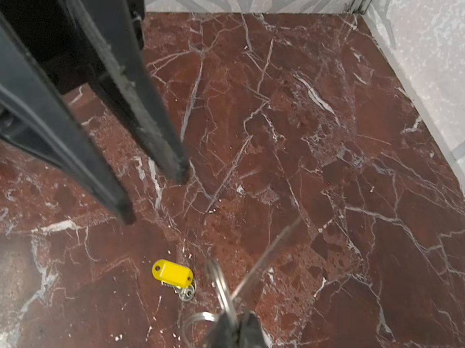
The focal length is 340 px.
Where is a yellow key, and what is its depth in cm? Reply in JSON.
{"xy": [170, 273], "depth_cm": 39.9}
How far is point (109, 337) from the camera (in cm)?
35.8
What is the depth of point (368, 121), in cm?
58.6
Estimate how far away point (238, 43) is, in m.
0.64
